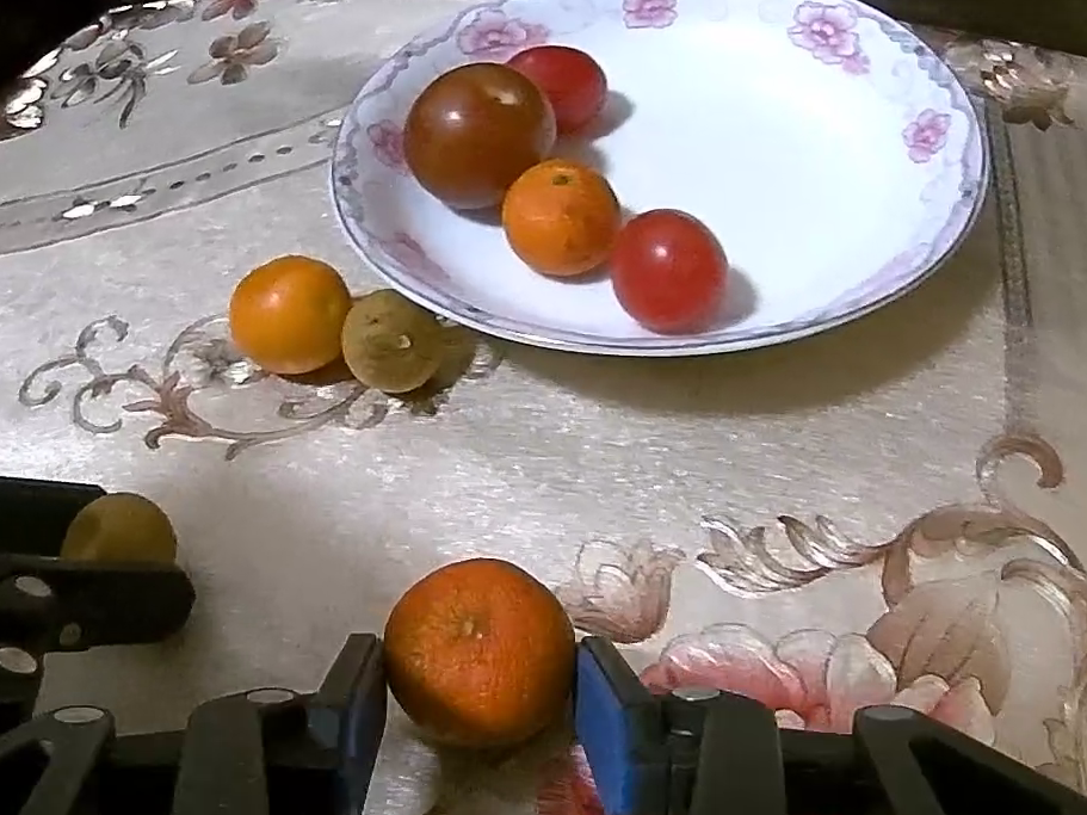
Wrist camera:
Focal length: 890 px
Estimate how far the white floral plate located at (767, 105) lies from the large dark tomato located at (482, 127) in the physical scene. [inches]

around 3.9 inches

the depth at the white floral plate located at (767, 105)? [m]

around 0.254 metres

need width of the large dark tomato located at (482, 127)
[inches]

around 1.6 inches

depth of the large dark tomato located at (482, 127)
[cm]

around 22.0 centimetres

